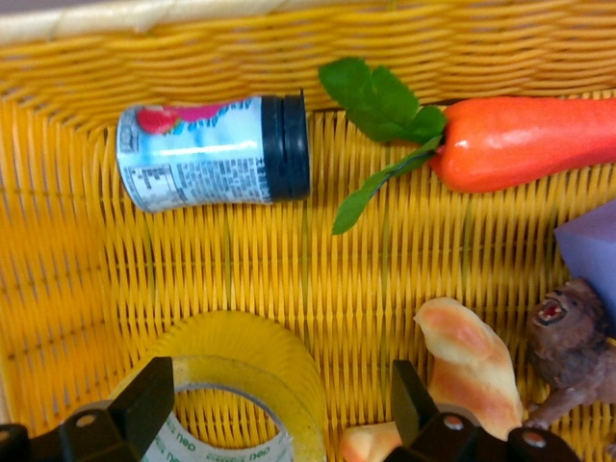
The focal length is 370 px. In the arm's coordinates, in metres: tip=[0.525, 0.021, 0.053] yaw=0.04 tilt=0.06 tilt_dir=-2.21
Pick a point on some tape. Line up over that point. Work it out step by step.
Tape: pixel (236, 351)
Spot straight below the gripper: (294, 322)
Gap right in the picture ≈ -0.025 m
Gap up in the picture ≈ 0.002 m
Picture right, in the arm's axes = (cos(yaw), sin(yaw)) = (cos(0.04), sin(0.04)) = (0.999, 0.040)
Picture up, in the arm's axes = (-sin(yaw), cos(yaw)) = (-0.040, 0.999)
Move = gap right · picture right + gap up · picture up = -0.025 · (0.999, 0.040) + 0.002 · (-0.040, 0.999) = (-0.025, 0.001) m
New position = tip + move = (0.525, 0.021) + (-0.025, 0.001) = (0.500, 0.022) m
Length of the move = √((-0.025)² + 0.001²) = 0.025 m
Lined up before the move (within 0.02 m)? 0.025 ≥ 0.02, so no
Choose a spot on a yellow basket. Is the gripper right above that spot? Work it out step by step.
Yellow basket: pixel (99, 274)
Spot straight below the gripper: (294, 322)
Gap right in the picture ≈ -0.111 m
Gap up in the picture ≈ 0.028 m
Picture right, in the arm's axes = (cos(yaw), sin(yaw)) = (cos(0.04), sin(0.04)) = (0.999, 0.040)
Picture up, in the arm's axes = (-sin(yaw), cos(yaw)) = (-0.040, 0.999)
Move = gap right · picture right + gap up · picture up = -0.111 · (0.999, 0.040) + 0.028 · (-0.040, 0.999) = (-0.112, 0.024) m
New position = tip + move = (0.525, 0.021) + (-0.112, 0.024) = (0.413, 0.045) m
Length of the move = √((-0.112)² + 0.024²) = 0.115 m
Lined up (within 0.02 m)? 0.115 ≥ 0.02, so no
